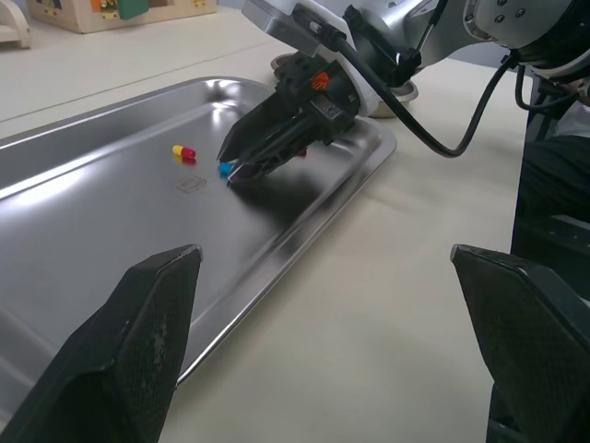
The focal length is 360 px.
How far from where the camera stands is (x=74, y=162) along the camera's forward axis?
26.4cm

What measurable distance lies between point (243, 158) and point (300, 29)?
9.1cm

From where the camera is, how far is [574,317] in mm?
62

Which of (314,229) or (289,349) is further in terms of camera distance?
(314,229)

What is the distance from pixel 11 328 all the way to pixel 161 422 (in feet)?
0.40

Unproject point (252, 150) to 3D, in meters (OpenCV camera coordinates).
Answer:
(-0.032, -0.049, 0.255)

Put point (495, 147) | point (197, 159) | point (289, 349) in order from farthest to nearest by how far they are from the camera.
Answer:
1. point (495, 147)
2. point (197, 159)
3. point (289, 349)

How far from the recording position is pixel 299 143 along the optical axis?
248 mm

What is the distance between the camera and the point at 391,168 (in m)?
0.30

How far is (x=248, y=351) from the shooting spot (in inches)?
6.19

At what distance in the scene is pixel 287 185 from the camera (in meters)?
0.27

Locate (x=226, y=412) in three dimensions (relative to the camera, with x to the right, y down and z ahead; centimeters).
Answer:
(-2.7, 7.2, 13.6)

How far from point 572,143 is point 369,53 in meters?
0.99

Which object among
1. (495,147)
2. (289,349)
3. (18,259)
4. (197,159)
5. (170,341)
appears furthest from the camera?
(495,147)

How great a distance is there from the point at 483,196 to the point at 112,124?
0.983 ft

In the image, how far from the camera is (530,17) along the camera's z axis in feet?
0.75

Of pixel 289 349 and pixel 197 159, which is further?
pixel 197 159

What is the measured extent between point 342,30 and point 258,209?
0.388 feet

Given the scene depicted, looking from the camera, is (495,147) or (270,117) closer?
(270,117)

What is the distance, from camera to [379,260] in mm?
212

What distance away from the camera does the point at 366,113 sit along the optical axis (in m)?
0.25

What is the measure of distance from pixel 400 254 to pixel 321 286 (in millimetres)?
58

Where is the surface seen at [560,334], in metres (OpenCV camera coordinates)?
(0.045, 0.020, 0.062)
